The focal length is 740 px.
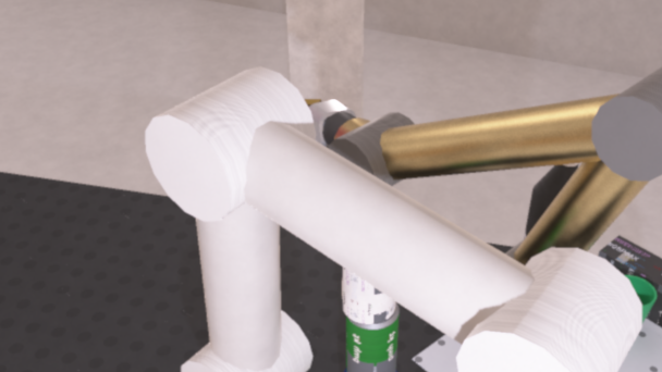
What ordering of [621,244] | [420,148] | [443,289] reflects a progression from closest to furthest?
[443,289], [420,148], [621,244]

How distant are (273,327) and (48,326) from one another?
1.780 ft

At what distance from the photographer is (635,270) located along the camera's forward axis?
118.2 centimetres

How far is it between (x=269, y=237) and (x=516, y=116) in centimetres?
32.2

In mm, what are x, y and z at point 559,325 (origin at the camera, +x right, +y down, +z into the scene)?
(166, 102, 525)

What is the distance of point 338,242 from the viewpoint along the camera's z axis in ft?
2.052

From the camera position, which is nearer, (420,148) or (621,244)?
(420,148)

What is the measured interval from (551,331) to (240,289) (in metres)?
0.365

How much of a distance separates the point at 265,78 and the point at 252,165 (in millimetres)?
98

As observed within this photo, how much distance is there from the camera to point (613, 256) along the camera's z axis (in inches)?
47.71

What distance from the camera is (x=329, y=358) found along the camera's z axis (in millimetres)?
1151

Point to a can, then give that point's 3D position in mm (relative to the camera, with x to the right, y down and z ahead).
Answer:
[371, 351], at (51, 207, 915)

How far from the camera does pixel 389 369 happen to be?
37.28 inches

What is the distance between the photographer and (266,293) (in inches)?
31.56

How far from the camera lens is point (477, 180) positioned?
2.832m

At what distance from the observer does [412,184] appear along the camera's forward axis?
110.85 inches

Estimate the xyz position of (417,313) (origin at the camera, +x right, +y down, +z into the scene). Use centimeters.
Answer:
(7.2, 10.6, 60.8)
